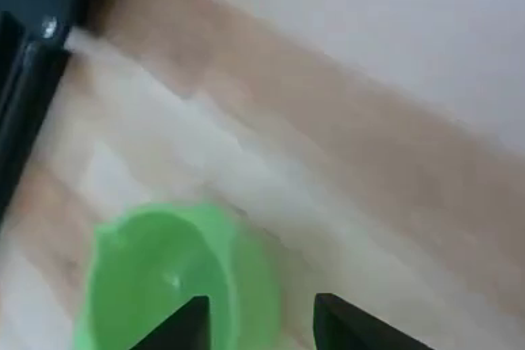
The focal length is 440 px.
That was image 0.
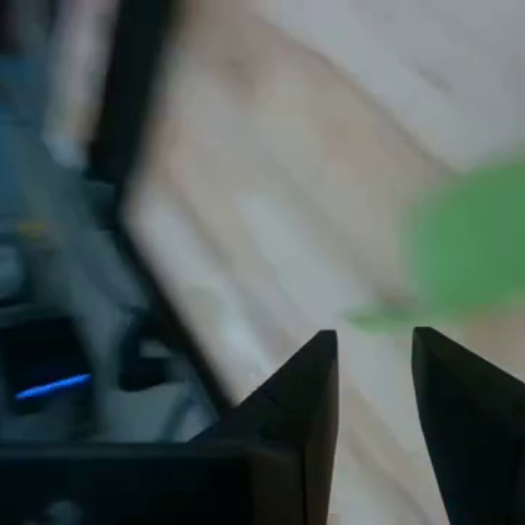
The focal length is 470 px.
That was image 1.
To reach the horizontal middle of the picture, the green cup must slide left.
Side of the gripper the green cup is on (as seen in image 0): left
